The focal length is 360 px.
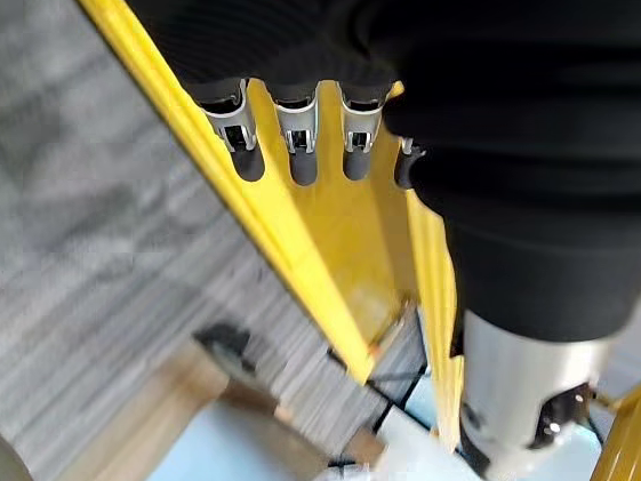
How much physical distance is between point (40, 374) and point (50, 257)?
0.214m

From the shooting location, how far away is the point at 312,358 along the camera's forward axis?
1.243 metres

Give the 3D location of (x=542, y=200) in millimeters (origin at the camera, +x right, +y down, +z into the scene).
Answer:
(31, -6, 50)

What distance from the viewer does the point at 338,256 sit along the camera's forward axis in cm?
80.1

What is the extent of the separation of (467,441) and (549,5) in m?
0.089

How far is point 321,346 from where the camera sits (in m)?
1.260

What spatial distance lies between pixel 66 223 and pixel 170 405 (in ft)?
1.336

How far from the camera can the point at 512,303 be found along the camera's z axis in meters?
0.064

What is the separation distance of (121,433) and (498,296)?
87.7cm

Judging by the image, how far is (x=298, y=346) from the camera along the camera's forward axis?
1.154m

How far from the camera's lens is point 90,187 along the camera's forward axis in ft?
1.908

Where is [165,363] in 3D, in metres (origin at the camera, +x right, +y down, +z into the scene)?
(-0.345, 0.275, 0.790)

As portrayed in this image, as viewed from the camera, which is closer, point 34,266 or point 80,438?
point 34,266

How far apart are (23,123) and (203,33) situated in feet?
1.947

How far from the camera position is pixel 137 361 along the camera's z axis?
2.441ft

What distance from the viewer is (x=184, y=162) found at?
67.3 centimetres

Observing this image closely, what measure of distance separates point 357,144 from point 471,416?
12.6 centimetres

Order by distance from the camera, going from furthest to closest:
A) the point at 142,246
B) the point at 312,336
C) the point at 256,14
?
the point at 312,336 > the point at 142,246 > the point at 256,14

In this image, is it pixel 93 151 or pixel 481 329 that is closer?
pixel 481 329

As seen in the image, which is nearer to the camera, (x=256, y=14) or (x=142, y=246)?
(x=256, y=14)

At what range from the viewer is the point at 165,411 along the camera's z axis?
0.721m

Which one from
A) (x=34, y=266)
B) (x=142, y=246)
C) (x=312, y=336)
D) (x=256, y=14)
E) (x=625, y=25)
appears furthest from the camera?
(x=312, y=336)

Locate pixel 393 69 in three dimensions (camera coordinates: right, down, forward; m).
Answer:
(0.012, -0.028, 0.060)
